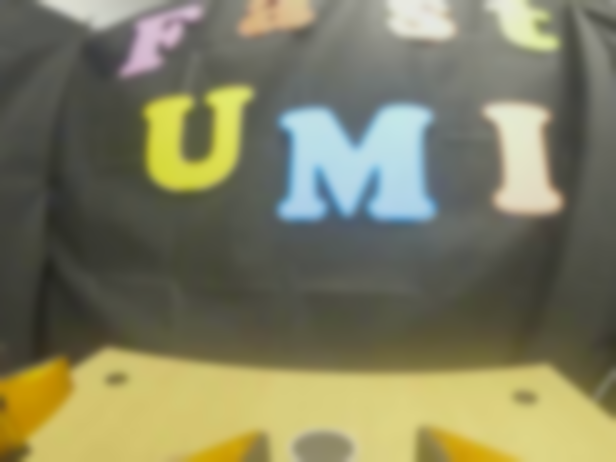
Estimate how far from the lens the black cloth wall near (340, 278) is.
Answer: 73.0 cm.
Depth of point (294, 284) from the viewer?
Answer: 75.2 cm.
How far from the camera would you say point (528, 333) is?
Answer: 62.6 cm.
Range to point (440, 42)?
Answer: 69.8 cm.
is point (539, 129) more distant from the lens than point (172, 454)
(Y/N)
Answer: Y.
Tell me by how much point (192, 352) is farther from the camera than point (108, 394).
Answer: 30.0 cm.
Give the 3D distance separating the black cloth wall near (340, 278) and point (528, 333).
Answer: 47.1 cm.
